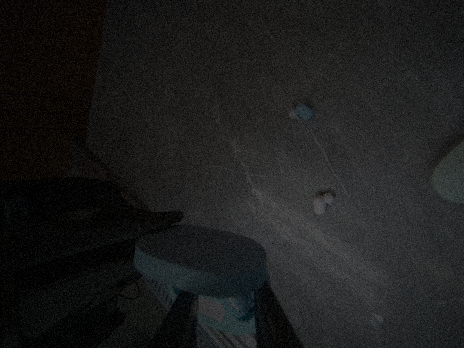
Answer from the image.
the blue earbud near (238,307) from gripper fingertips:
16 mm
